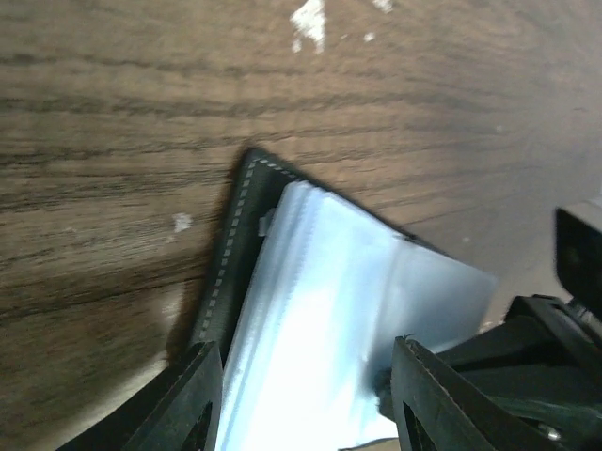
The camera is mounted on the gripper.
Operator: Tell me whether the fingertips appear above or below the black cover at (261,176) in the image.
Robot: below
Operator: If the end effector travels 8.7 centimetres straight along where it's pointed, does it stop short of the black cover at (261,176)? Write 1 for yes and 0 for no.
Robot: 0
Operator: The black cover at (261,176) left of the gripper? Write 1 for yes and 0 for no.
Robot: 1
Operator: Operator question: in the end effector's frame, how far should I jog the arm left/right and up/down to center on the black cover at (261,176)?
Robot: 1.4 centimetres left; 3.9 centimetres up
